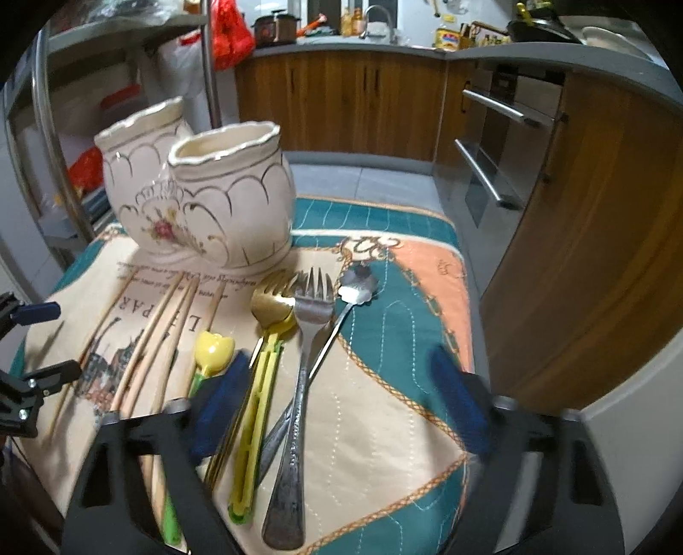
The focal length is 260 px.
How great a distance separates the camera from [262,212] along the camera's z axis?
0.15 metres

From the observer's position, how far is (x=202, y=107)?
95.5cm

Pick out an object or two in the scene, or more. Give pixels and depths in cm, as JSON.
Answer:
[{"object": "gold spork", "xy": [273, 308], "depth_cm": 15.2}, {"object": "flower-shaped spoon", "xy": [357, 284], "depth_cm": 17.8}, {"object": "silver fork", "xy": [305, 342], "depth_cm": 14.7}, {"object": "oven", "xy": [504, 141], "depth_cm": 51.4}, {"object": "cream ceramic holder", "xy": [201, 201], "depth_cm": 13.5}, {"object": "yellow tulip-tipped green stick", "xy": [214, 348], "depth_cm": 14.2}]

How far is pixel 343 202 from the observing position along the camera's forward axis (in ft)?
0.85

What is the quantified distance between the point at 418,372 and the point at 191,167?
17.4cm

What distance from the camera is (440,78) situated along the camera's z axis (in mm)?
1000

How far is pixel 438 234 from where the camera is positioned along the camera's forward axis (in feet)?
0.73

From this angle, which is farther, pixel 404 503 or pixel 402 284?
pixel 402 284

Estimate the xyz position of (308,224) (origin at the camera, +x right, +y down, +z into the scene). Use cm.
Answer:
(-3.1, -5.3, 23.3)

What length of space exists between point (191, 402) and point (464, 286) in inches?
7.59

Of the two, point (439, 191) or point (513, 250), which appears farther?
point (439, 191)

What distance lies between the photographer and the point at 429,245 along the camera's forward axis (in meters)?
0.21

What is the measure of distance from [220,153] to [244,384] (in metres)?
0.12

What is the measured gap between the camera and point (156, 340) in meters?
0.15

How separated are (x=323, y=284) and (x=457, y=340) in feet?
0.33

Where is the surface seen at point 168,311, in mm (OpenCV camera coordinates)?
(-131, 22, 166)

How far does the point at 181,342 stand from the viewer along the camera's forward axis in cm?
15.0

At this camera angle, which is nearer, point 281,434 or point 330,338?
point 281,434
